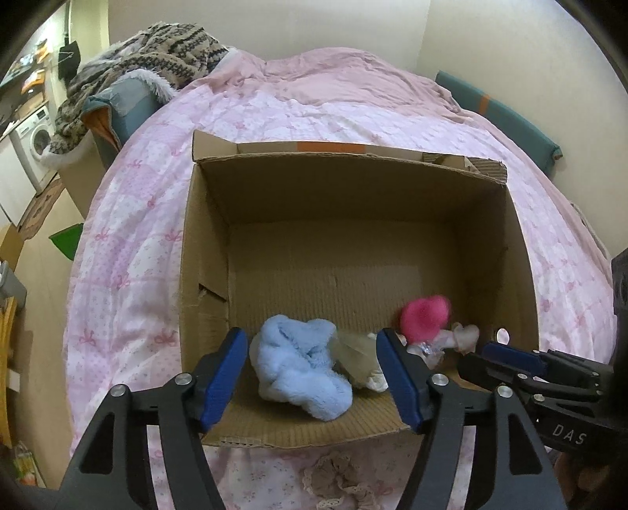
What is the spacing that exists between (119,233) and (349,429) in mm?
329

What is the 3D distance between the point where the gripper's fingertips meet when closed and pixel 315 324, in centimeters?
6.5

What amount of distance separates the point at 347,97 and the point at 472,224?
0.828 metres

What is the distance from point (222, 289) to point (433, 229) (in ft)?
0.804

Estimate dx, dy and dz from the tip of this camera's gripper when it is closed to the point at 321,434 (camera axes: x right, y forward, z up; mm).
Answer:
(6, -10, -66)

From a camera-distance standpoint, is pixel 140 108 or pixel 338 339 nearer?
pixel 338 339

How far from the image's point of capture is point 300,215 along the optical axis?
239 mm

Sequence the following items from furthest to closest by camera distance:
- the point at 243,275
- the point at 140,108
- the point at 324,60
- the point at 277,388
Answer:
the point at 324,60, the point at 140,108, the point at 243,275, the point at 277,388

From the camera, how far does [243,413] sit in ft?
0.509

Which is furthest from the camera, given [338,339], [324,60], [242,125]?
[324,60]

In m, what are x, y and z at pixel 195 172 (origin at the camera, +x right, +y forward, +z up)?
(-0.079, 0.143, 0.065)

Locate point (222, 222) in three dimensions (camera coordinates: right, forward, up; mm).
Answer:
(-84, 215, 42)

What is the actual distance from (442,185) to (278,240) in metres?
0.170

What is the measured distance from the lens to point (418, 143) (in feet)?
1.713

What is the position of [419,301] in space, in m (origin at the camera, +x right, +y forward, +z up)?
(0.107, 0.220, -0.034)

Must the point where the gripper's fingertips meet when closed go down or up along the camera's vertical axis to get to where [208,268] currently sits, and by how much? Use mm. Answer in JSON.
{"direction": "up", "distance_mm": 34}

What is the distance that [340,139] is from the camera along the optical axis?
0.492m

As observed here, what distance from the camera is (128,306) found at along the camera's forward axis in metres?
0.215

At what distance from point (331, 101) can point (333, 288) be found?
792 mm

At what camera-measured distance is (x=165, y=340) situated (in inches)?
8.40

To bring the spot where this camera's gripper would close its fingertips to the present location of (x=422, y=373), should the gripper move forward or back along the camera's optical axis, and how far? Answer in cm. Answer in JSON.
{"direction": "back", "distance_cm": 5.3}

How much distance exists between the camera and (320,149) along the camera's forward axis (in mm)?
312

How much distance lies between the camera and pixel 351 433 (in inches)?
4.65

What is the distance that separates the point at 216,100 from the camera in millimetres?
536

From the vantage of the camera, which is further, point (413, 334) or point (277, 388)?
point (413, 334)

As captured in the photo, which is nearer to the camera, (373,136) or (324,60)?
(373,136)

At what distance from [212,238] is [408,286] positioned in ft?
0.648
